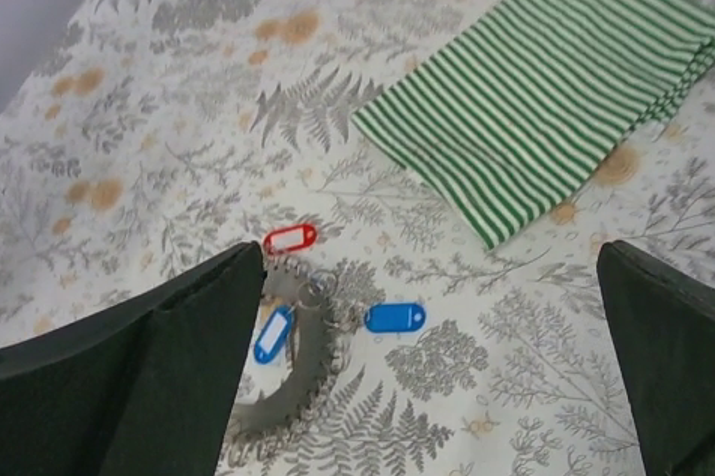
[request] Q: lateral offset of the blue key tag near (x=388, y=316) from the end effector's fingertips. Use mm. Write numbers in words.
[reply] Left: thirty-five millimetres.
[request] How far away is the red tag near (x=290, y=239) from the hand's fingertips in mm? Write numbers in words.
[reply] Three hundred seventy-eight millimetres.
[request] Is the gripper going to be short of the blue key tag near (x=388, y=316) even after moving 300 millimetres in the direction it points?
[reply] Nope.
